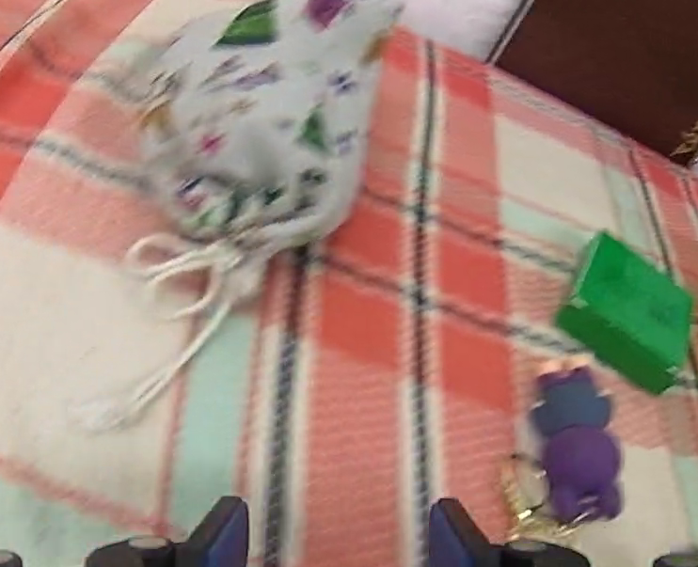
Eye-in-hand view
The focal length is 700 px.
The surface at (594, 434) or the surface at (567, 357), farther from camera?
The surface at (567, 357)
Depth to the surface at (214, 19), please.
26.0cm
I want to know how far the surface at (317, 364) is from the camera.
23.1cm
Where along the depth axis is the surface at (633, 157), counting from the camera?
44.2cm
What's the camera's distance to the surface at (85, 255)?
21.9cm
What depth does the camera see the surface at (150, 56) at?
30.0cm
